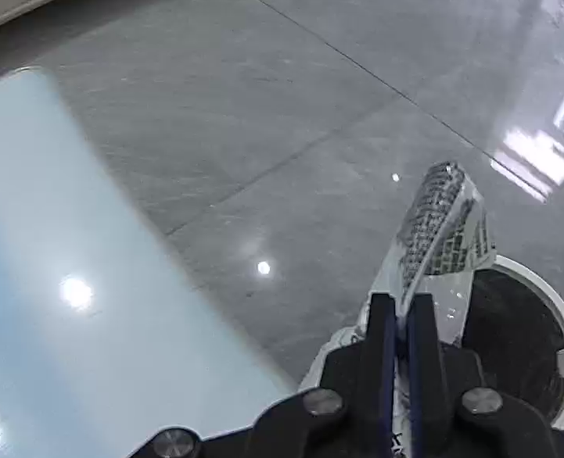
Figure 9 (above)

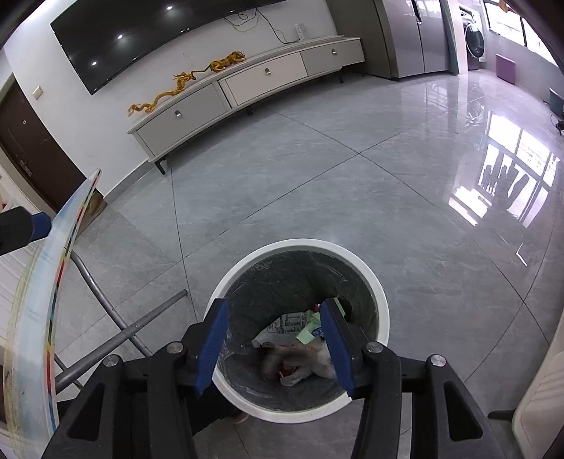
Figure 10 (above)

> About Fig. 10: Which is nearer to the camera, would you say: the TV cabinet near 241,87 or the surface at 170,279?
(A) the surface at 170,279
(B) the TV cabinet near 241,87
A
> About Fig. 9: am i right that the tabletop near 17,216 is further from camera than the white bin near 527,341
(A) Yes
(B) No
B
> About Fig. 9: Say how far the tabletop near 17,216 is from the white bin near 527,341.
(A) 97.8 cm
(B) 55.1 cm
B
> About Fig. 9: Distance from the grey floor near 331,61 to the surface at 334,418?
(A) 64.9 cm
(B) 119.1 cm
B
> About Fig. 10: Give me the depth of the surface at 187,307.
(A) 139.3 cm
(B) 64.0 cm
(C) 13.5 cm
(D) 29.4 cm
B
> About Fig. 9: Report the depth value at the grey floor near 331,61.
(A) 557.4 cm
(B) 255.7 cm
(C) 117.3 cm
C
